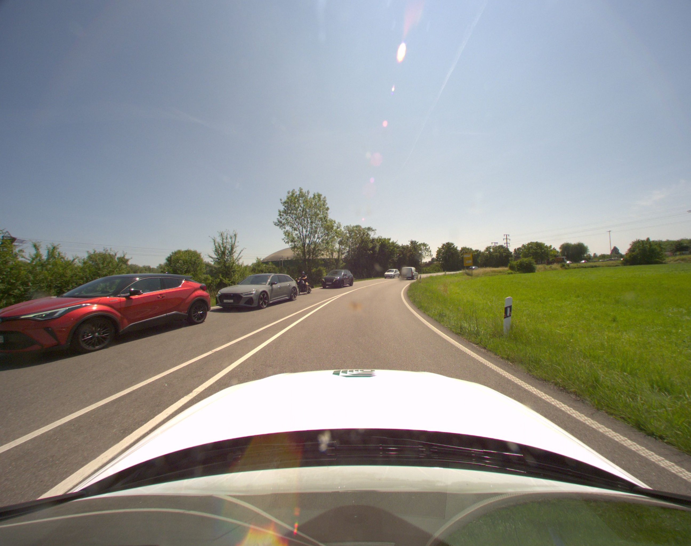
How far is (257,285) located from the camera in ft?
36.5

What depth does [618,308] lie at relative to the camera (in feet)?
35.9

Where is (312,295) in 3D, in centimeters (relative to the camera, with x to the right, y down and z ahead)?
(-236, 149, 1615)

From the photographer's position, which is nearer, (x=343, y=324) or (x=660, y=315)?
(x=343, y=324)

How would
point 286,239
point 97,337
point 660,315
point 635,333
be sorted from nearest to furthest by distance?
point 97,337 → point 635,333 → point 660,315 → point 286,239

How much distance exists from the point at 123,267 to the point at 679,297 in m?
31.5

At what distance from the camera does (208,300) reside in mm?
8156

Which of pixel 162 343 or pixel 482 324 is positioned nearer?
pixel 162 343

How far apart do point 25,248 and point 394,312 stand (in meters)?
16.8

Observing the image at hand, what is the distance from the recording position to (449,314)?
7817 millimetres

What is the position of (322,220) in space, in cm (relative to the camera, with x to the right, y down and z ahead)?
(-298, -531, 2724)

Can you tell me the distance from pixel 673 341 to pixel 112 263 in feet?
79.0

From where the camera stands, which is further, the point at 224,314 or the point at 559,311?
the point at 559,311

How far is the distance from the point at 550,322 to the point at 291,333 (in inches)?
341

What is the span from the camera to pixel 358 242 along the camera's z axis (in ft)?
137

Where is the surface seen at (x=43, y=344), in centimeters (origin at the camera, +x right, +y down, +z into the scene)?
(-545, 128, 458)

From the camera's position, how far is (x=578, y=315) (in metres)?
9.93

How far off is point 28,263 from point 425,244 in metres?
63.9

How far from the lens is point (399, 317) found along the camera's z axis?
843 cm

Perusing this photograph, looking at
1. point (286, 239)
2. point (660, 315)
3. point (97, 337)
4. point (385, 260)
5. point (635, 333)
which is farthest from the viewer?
point (385, 260)

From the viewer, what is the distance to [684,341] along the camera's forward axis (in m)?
6.11

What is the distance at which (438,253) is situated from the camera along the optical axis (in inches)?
3123

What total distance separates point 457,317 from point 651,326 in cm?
596
